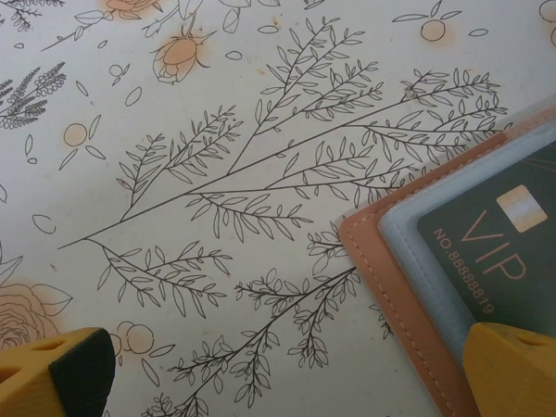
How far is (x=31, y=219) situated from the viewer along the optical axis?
13.0 cm

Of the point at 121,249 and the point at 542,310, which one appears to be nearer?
the point at 542,310

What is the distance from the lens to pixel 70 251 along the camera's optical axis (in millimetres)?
126

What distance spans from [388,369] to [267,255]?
49mm

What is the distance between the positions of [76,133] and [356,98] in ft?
0.335

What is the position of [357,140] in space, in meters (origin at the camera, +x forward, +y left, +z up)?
(0.120, -0.026, 0.022)

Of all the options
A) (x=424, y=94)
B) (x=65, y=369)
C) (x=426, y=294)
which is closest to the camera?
(x=65, y=369)

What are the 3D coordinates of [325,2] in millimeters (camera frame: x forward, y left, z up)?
(131, -17, 75)

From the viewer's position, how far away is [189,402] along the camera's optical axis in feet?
0.364

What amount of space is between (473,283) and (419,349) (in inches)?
0.94

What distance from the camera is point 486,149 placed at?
0.369ft

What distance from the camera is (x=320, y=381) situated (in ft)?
0.352

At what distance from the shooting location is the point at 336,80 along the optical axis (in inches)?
4.92

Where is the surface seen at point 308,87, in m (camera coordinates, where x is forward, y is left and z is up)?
(0.126, -0.010, 0.042)

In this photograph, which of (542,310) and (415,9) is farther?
(415,9)

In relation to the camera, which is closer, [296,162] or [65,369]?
[65,369]

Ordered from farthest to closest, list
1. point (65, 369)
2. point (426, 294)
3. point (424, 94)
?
point (424, 94)
point (426, 294)
point (65, 369)

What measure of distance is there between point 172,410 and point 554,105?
0.500 ft

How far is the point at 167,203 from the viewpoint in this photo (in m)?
0.124

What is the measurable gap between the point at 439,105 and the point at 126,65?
0.114 metres

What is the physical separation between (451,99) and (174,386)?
0.127 metres

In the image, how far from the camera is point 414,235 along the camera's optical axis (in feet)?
0.334

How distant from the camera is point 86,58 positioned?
0.141 meters
